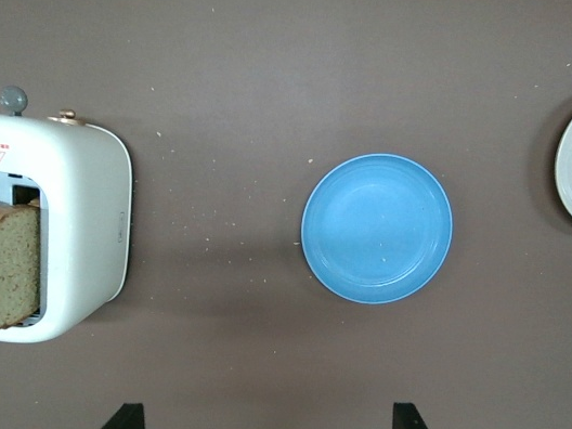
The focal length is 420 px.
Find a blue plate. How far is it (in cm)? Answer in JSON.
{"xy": [376, 226], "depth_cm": 56.4}
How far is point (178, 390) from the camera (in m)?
0.61
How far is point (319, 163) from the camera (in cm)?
54.9
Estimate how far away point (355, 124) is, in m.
0.54
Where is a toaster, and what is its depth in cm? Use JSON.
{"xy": [61, 160], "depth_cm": 38.6}
